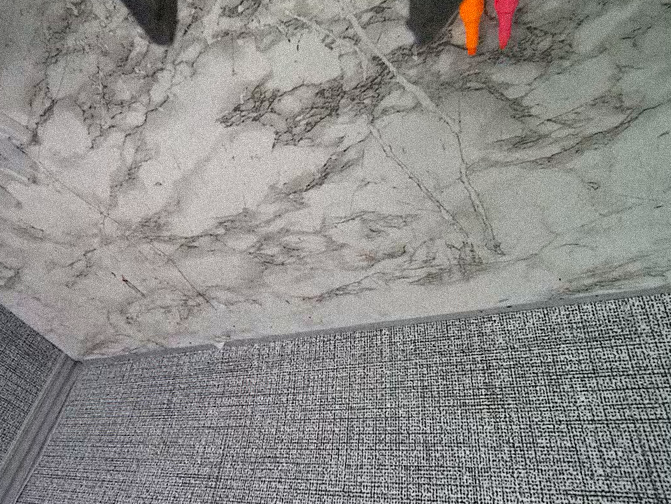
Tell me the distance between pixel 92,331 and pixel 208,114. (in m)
Approx. 0.490 m
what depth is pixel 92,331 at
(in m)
Approx. 0.698 m
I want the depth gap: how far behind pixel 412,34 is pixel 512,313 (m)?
Approx. 0.228 m
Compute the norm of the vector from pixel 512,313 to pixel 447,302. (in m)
Approx. 0.093 m
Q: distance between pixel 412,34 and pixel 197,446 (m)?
Approx. 0.578 m
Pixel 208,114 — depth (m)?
Approx. 0.393 m
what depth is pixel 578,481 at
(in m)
Approx. 0.440 m
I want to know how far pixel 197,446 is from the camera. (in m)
Approx. 0.625 m
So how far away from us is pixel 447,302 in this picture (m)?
Approx. 0.530 m
